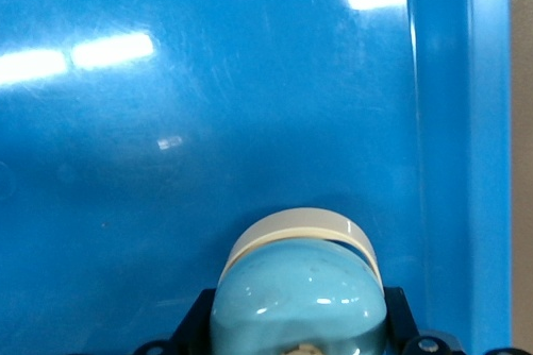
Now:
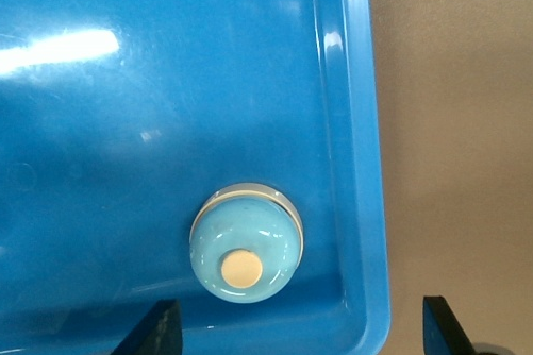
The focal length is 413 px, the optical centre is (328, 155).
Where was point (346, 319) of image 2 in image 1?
out of view
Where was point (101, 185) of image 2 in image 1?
[102, 195]
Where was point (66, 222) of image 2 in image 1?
[55, 244]
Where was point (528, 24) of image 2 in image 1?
out of view
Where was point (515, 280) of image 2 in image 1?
out of view
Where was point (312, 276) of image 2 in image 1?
hidden
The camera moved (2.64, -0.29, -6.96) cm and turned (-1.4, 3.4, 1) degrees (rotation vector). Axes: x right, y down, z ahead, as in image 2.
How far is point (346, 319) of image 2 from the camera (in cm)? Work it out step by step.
Same point in image 1: out of view, so can't triangulate
Estimated depth ≈ 24.4 cm
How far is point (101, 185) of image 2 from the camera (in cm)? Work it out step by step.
Same point in image 1: (102, 195)
Lens distortion: small
Without the rotation = (102, 195) rotated by (1.4, -3.4, -1) degrees = (70, 190)
Disparity in x = 70 − 101 = -31 px
Pixels from centre = 70 − 328 = -258 px
Depth = (focal length × move right − pixels from centre × move ahead) / disparity = (413 × 2.64 − (-258) × (-6.96)) / (-31) = (1090.32 − 1795.68) / (-31) = -705.36 / (-31) = 22.8 cm
